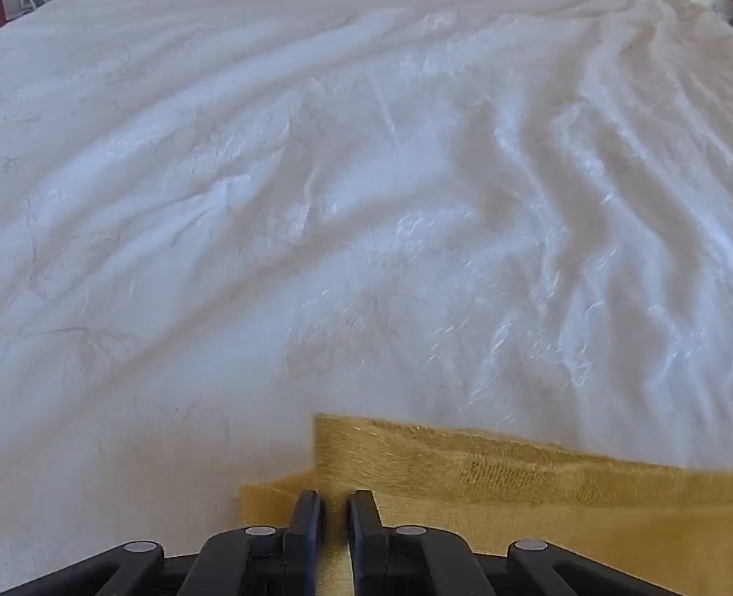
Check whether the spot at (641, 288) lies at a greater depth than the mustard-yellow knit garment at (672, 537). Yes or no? yes
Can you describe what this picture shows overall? A wrinkled, slightly shiny white cloth with faint patterns fills most of the view. Along the bottom right is a mustard-yellow piece of fabric, with the dark fingers of a gripper at its edge.
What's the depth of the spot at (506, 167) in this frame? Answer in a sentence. I'd say 16.4 in.
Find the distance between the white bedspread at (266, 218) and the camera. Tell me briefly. Roughly 13.2 in from the viewpoint.
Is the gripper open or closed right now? Nearly closed, with a narrow gap
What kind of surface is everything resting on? It is a broad surface covered with a wrinkled white sheet, possibly a bed.
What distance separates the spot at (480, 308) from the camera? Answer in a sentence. It's 11.4 in away.
